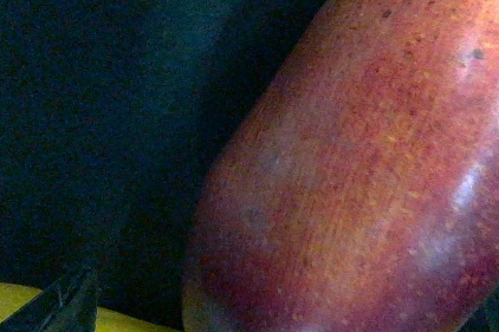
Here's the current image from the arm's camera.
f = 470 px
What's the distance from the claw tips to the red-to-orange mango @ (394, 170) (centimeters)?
~4.0 centimeters

